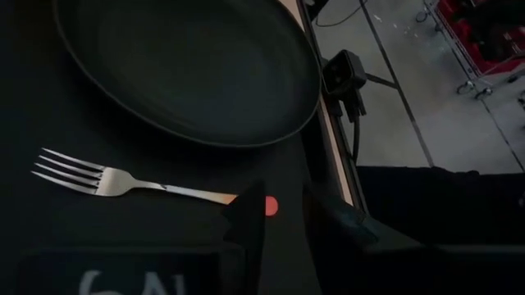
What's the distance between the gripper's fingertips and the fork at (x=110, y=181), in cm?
Roughly 14.6 cm
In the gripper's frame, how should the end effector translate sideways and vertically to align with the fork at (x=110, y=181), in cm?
Left: 12.2 cm / down: 3.1 cm
